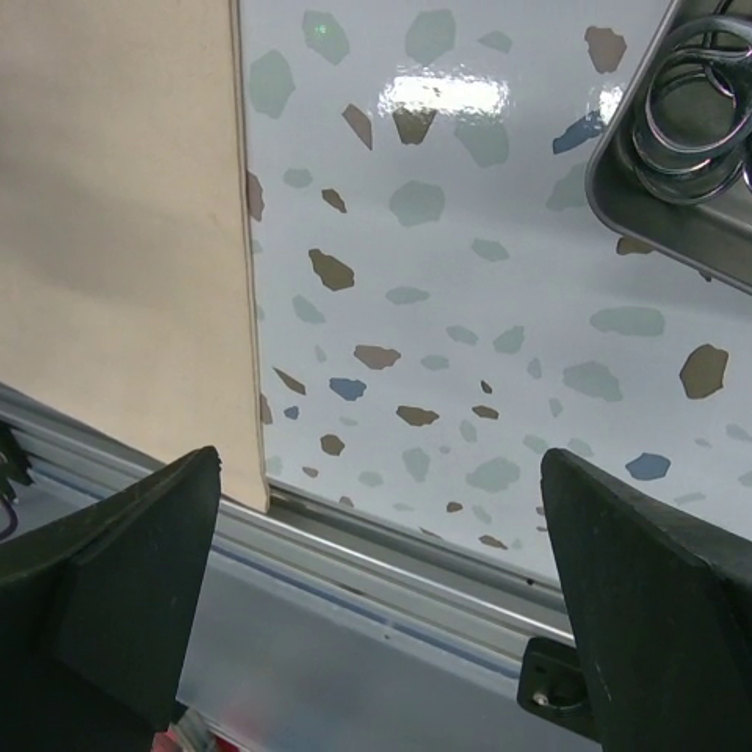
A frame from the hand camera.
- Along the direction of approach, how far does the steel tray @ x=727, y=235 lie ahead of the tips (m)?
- around 0.045 m
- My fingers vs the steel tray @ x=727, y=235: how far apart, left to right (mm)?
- right 87 mm
